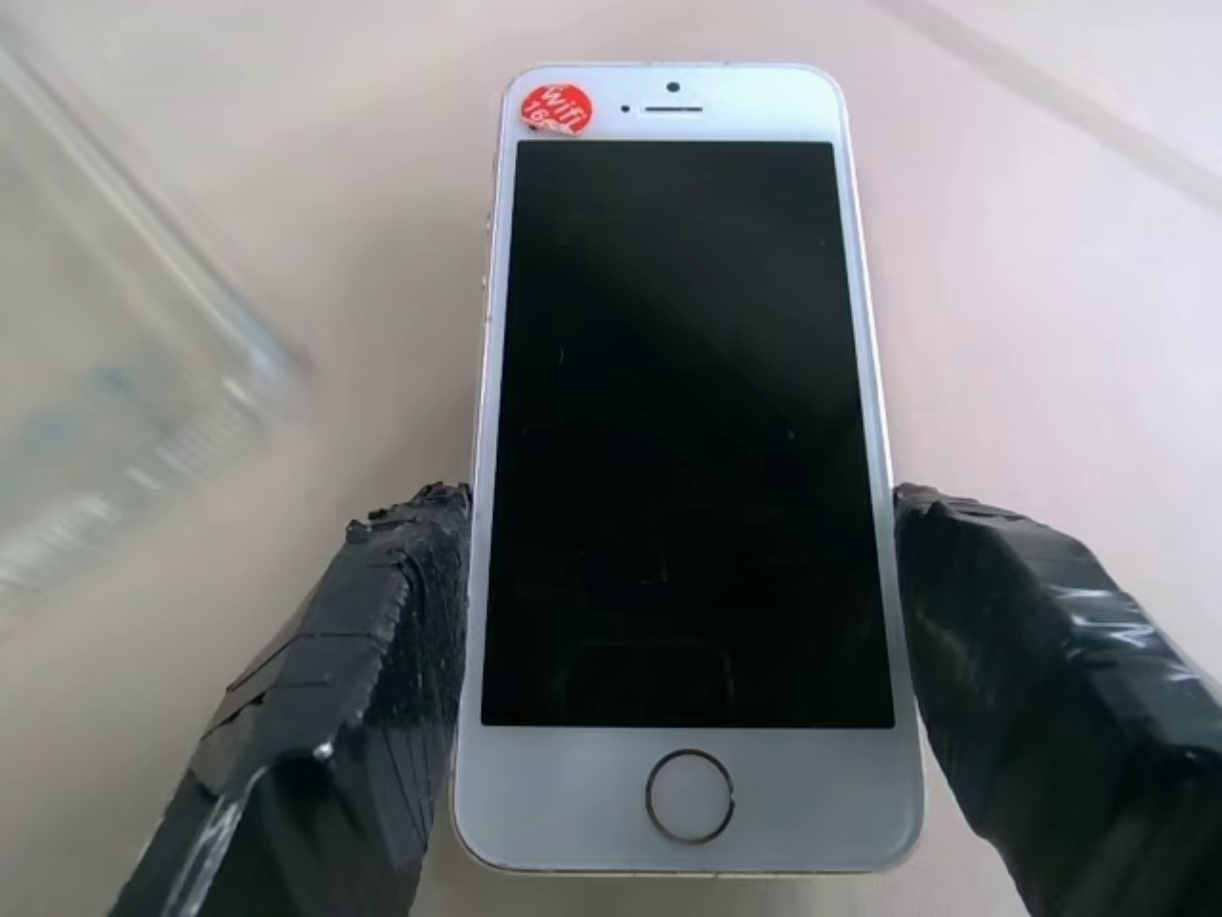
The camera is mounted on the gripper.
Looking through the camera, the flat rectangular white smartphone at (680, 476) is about 97 mm away.
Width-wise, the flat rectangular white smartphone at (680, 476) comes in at 53 mm.
